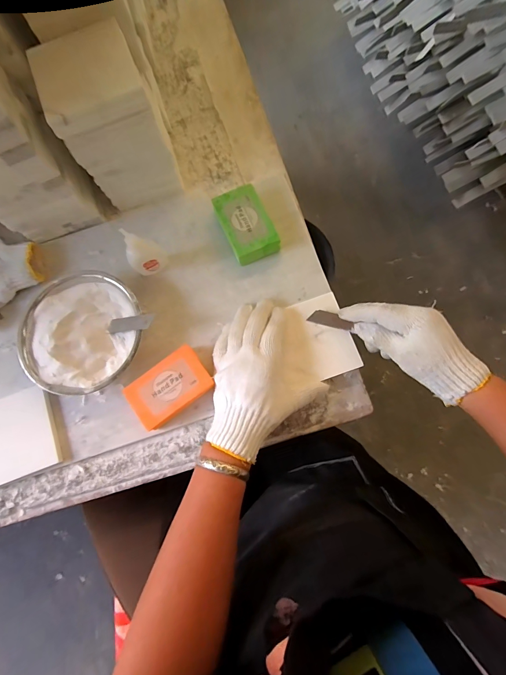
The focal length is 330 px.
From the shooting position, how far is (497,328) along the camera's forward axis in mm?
1255

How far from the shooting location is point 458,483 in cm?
113.7

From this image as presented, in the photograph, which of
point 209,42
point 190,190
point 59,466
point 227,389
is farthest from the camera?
point 209,42

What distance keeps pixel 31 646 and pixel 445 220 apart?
2217 mm

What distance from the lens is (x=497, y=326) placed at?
49.40 inches

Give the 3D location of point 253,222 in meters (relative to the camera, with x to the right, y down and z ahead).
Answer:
(0.001, -0.149, 0.420)

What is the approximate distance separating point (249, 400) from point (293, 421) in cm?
8.7

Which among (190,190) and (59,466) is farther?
(190,190)

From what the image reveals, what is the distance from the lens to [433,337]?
0.334 meters

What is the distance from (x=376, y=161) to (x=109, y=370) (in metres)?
1.562

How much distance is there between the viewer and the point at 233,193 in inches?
17.11

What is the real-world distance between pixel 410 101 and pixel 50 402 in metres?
1.534

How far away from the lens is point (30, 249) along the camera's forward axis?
1.448ft

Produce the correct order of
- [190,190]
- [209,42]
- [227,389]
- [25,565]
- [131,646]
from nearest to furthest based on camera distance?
1. [131,646]
2. [227,389]
3. [190,190]
4. [209,42]
5. [25,565]

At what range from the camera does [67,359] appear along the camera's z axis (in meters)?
0.385

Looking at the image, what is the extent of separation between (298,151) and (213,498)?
1.521 metres

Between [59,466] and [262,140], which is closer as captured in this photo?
[59,466]

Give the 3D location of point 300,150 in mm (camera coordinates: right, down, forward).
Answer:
(210, -830, 1450)

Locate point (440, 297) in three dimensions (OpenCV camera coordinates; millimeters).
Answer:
(752, -161, 1309)

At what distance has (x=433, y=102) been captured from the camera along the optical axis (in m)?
1.156

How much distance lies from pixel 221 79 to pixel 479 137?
3.247 ft

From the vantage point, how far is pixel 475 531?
112.4 centimetres

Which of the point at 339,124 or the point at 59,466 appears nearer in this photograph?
the point at 59,466
